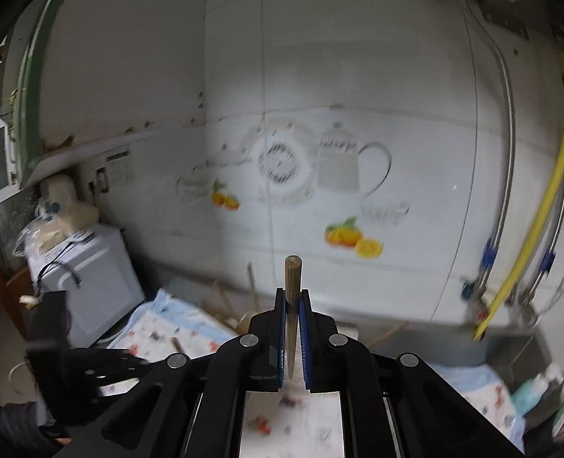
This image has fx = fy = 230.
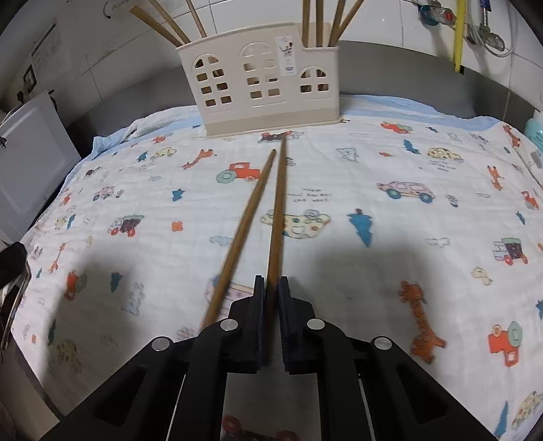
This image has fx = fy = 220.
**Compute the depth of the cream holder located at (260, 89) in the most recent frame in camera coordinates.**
approximately 0.233 m

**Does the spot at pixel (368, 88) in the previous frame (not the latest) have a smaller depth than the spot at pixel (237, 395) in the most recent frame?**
no

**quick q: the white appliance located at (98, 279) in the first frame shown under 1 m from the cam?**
yes

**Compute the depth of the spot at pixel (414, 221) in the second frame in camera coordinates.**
approximately 0.144 m

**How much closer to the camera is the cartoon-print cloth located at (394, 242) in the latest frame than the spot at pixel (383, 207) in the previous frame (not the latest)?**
0.191 m

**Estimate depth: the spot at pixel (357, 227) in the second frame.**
approximately 0.149 m

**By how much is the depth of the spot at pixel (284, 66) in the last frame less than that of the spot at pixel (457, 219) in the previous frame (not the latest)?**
0.072 m

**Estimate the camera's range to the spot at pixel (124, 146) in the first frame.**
approximately 0.499 m

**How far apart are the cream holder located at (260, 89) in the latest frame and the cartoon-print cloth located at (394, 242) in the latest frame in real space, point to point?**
approximately 0.223 m

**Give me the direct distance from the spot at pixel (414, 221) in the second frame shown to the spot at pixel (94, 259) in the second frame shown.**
approximately 0.297 m

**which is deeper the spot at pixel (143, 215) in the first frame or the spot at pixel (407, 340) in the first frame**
the spot at pixel (143, 215) in the first frame

